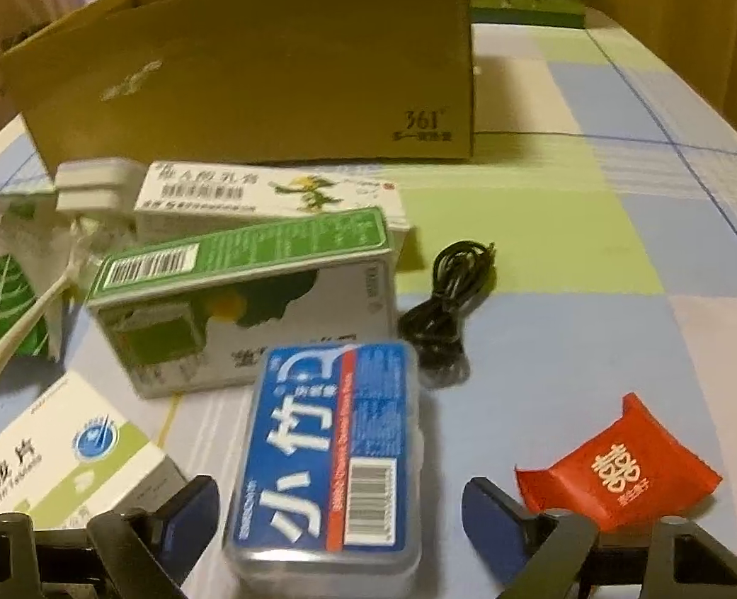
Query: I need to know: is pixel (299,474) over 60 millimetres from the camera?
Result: Yes
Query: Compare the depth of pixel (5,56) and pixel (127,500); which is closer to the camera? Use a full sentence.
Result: Of pixel (127,500) and pixel (5,56), the one nearer the lens is pixel (127,500).
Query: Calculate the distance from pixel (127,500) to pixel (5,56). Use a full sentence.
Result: The distance separating pixel (127,500) and pixel (5,56) is roughly 347 millimetres.
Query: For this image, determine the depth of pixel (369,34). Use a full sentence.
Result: The distance from the camera to pixel (369,34) is 280 millimetres.
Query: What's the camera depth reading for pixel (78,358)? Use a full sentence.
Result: Pixel (78,358) sits 236 millimetres from the camera.
